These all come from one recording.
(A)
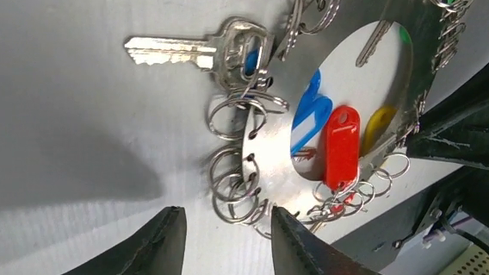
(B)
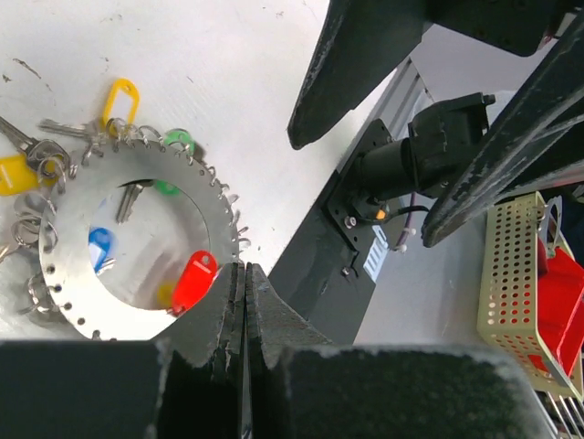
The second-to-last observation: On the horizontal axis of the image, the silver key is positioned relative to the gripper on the right.
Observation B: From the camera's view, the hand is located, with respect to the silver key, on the right.
